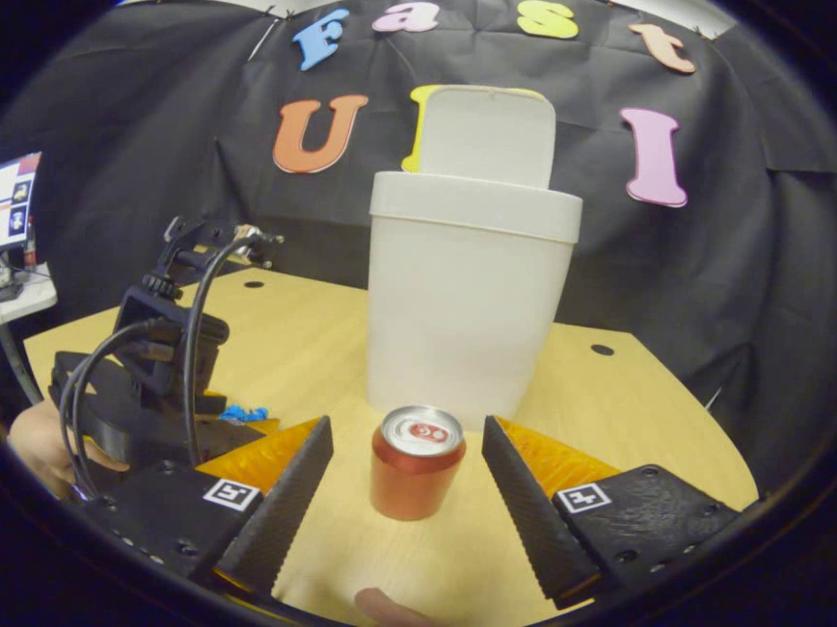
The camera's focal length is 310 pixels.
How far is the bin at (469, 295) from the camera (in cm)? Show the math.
Real size ≈ 18.7 cm
Edges: (370, 246), (568, 268)
Size in pixels = sqrt((568 - 370)^2 + (268 - 246)^2) = 199 px
Distance from the camera = focal length * real size / size in pixels = 310 * 18.7 / 199 = 29.1 cm
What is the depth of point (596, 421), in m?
0.332
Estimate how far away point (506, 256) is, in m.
0.255
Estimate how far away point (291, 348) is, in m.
0.473
